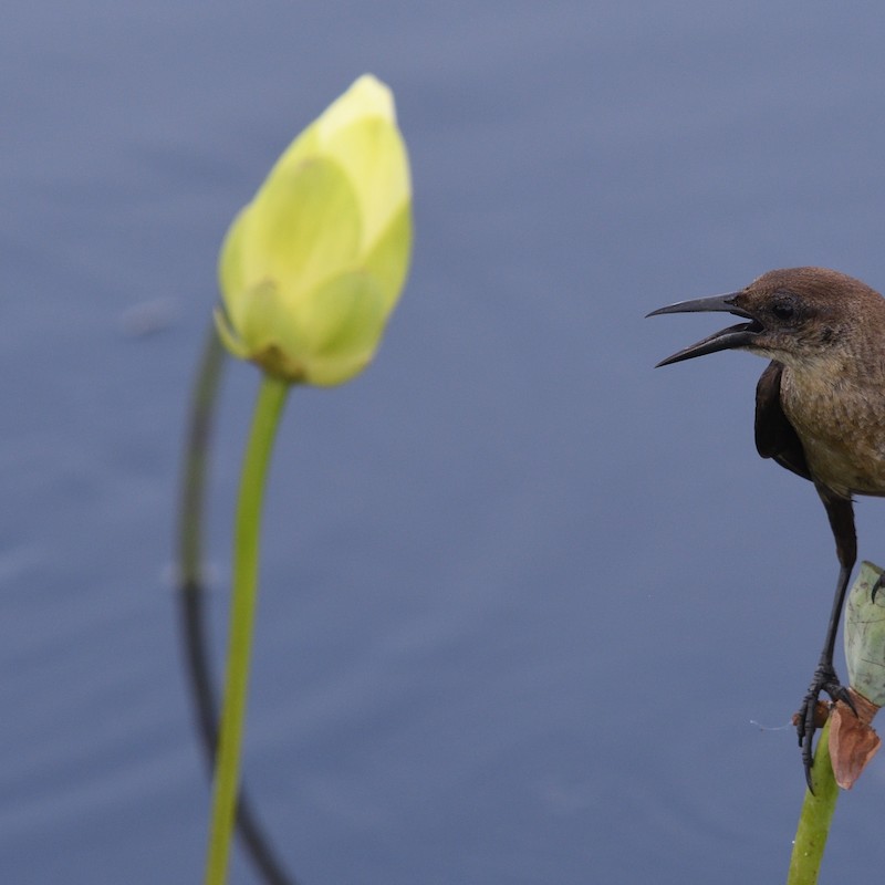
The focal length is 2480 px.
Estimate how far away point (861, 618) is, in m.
1.094
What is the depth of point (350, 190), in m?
0.794
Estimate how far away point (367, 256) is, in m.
0.797
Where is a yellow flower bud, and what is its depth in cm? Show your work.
Position in the image: (323, 245)
Endpoints: (278, 374), (376, 80)
Apparent span = √((376 - 278)² + (374 - 80)²) = 310 px
Actual span ≈ 10.0 cm
Depth = focal length · actual span / apparent span = 2480 · 10.0 / 310 = 80.0 cm
